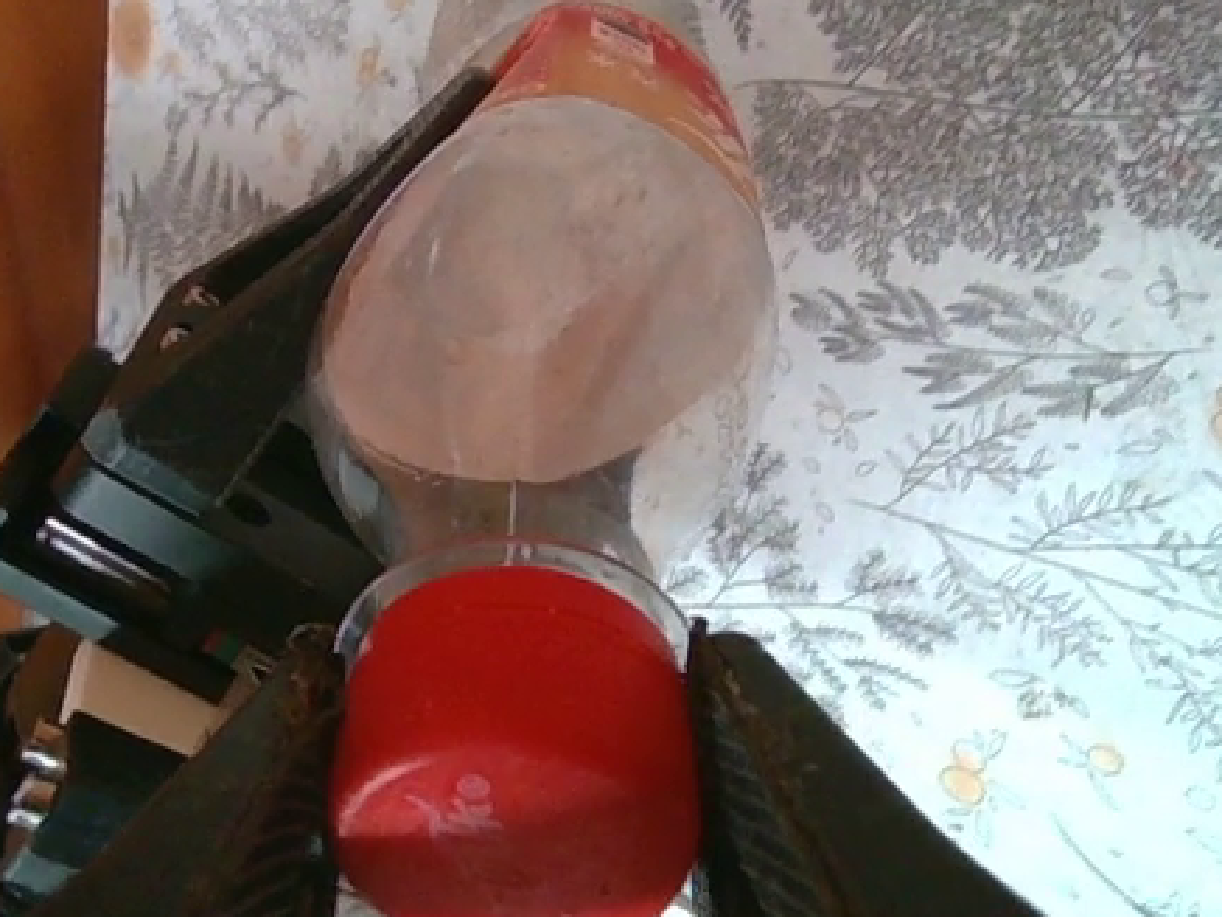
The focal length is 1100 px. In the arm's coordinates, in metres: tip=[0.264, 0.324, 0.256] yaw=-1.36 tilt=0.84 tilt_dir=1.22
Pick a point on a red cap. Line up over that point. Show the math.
Red cap: pixel (511, 783)
Spot straight below the gripper: (511, 695)
Error right in the picture ≈ 0.009 m
Error up in the picture ≈ -0.002 m
Picture right, in the arm's axes = (cos(yaw), sin(yaw)) = (cos(-1.36), sin(-1.36)) = (0.209, -0.978)
Picture up, in the arm's axes = (-sin(yaw), cos(yaw)) = (0.978, 0.209)
Move = error right * picture right + error up * picture up = 0.009 * (0.209, -0.978) + (-0.002) * (0.978, 0.209) = (0.000, -0.009) m
Target = tip + move = (0.264, 0.324) + (0.000, -0.009) = (0.264, 0.315) m
Length of the move = sqrt(0.000^2 + (-0.009)^2) = 0.009 m
Lined up to begin with (within 0.02 m)? 0.009 < 0.02, so yes
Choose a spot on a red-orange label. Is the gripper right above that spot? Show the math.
Red-orange label: pixel (626, 71)
Spot straight below the gripper: (511, 695)
Error right in the picture ≈ -0.028 m (measured in the arm's xy plane; from this camera angle, the point appears right of the landing spot)
Error up in the picture ≈ 0.063 m
Picture right, in the arm's axes = (cos(yaw), sin(yaw)) = (cos(-1.36), sin(-1.36)) = (0.209, -0.978)
Picture up, in the arm's axes = (-sin(yaw), cos(yaw)) = (0.978, 0.209)
Move = error right * picture right + error up * picture up = -0.028 * (0.209, -0.978) + 0.063 * (0.978, 0.209) = (0.056, 0.041) m
Target = tip + move = (0.264, 0.324) + (0.056, 0.041) = (0.320, 0.365) m
Length of the move = sqrt(0.056^2 + 0.041^2) = 0.069 m
Lined up (within 0.02 m)? 0.069 >= 0.02, so no
